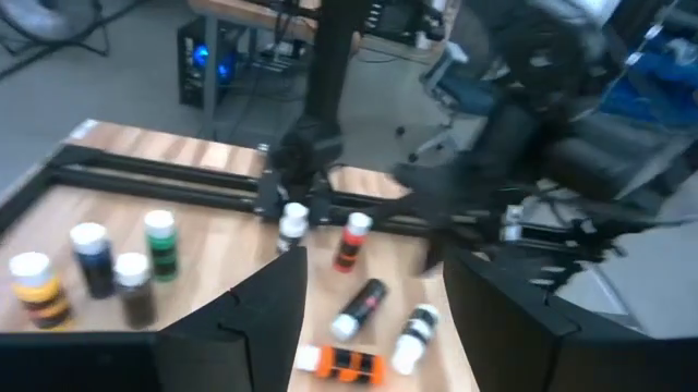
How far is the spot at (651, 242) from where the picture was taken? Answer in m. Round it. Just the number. 2.48
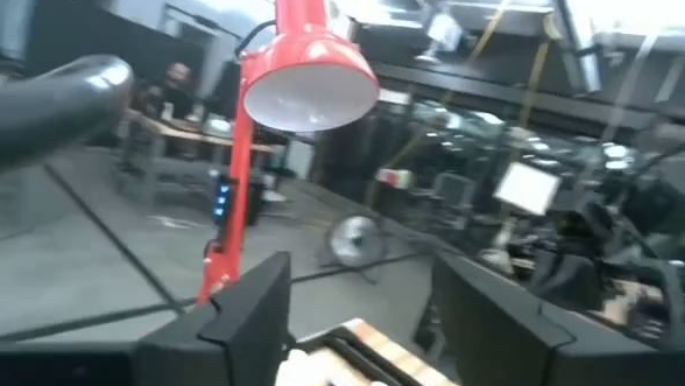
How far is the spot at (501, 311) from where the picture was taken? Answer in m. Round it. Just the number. 0.07
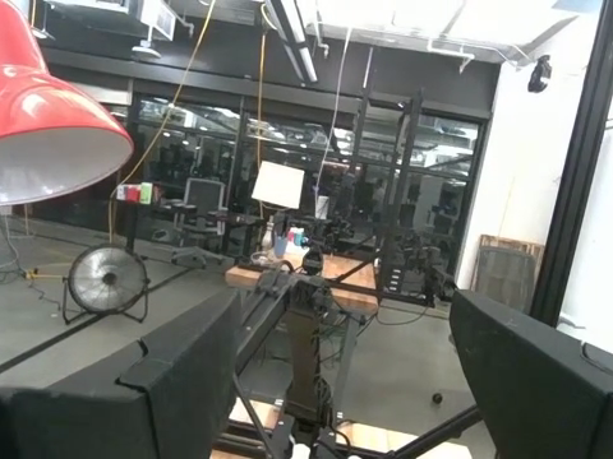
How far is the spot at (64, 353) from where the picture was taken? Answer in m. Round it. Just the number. 2.66
